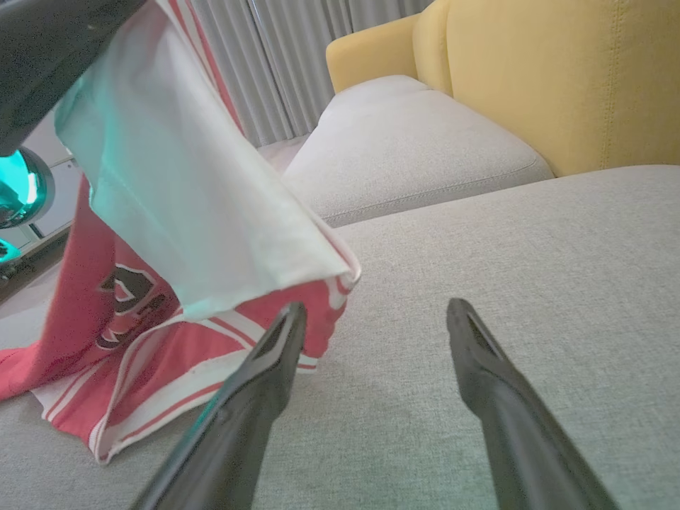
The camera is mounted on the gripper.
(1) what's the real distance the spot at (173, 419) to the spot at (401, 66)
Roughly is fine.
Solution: ~2.8 m
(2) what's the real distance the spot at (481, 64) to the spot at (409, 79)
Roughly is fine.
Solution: ~1.2 m
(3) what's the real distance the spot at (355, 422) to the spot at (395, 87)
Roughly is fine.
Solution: ~1.8 m
